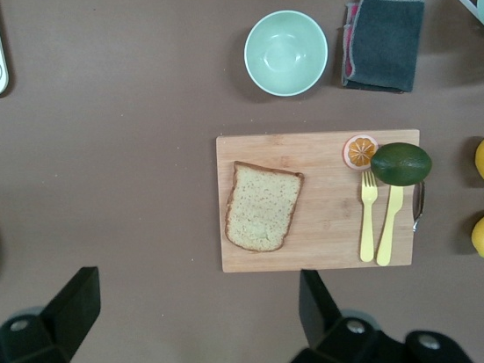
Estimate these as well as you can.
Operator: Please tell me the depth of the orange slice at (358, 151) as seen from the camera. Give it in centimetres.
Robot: Roughly 54.8 cm.
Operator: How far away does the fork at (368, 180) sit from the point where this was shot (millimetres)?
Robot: 556 mm.
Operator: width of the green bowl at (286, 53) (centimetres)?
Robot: Roughly 12.0 cm.
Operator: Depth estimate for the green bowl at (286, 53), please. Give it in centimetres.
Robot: Approximately 52.7 cm.
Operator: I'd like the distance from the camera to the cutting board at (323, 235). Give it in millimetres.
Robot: That's 582 mm.
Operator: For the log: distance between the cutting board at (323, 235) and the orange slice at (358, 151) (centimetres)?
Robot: Just about 15.6 cm.
